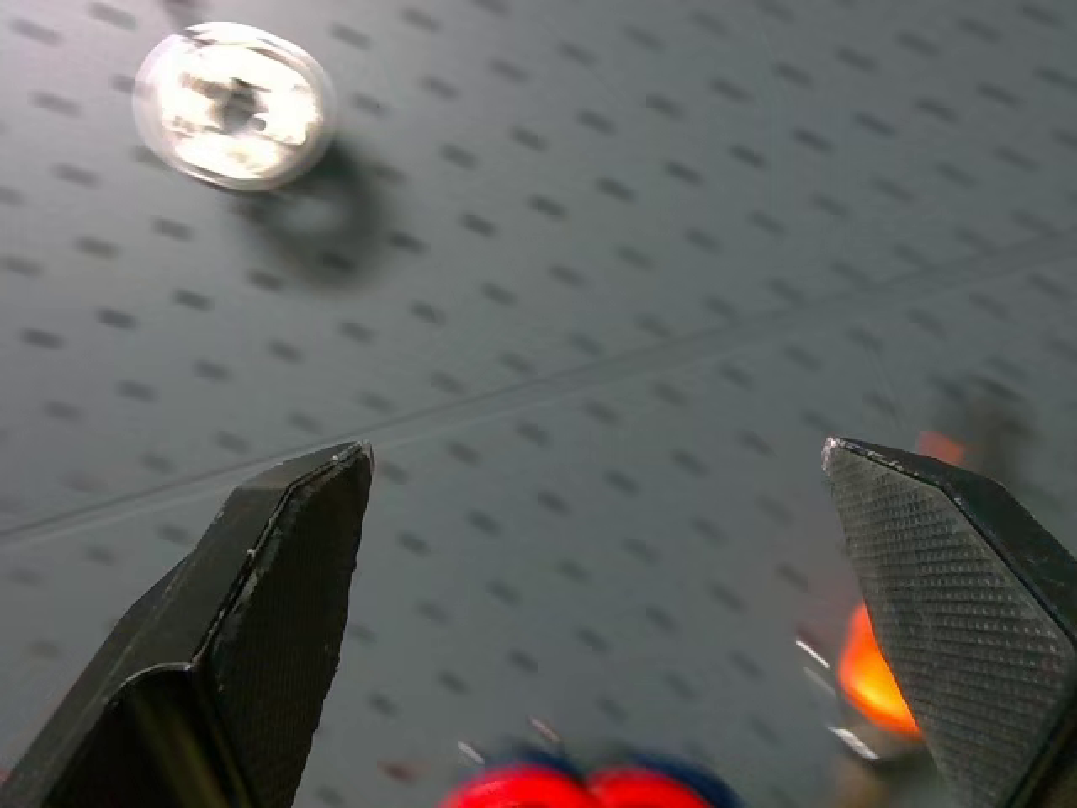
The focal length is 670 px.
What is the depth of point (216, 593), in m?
0.065
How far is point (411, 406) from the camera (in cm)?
22.5
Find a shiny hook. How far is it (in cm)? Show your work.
Pixel: (234, 103)
Edges: (140, 68), (328, 145)
Size in pixels = √((328 - 140)² + (145 - 68)²) = 203 px
Real size ≈ 6.6 cm
Depth = focal length · real size / size in pixels = 670 · 6.6 / 203 = 21.8 cm
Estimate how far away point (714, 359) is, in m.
0.234
